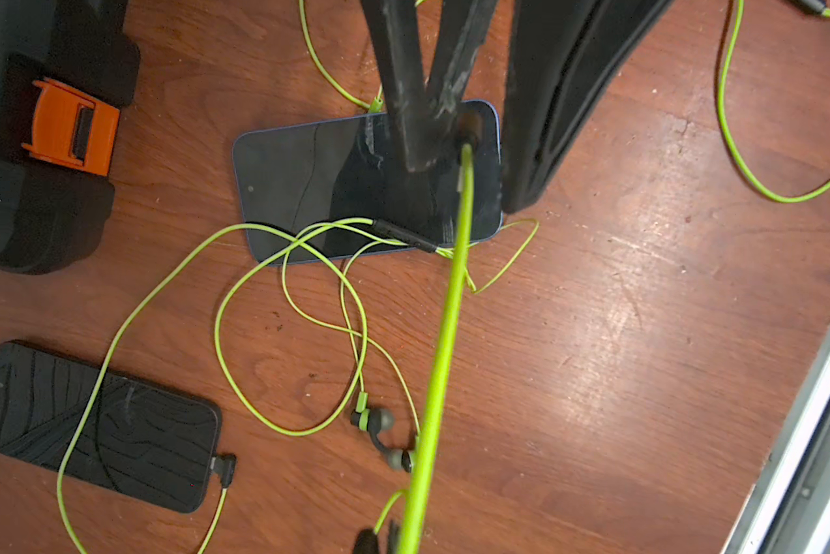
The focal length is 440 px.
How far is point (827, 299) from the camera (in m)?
0.243
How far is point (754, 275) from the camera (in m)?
0.245
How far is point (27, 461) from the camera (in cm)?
28.8
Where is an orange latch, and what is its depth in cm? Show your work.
Position in the image: (76, 123)
Edge pixels: (33, 116), (114, 137)
Size in the image = √((114 - 33)² + (137 - 116)²) = 84 px
True size ≈ 4.0 cm
Distance = focal length · true size / size in the image = 440 · 4.0 / 84 = 21.0 cm
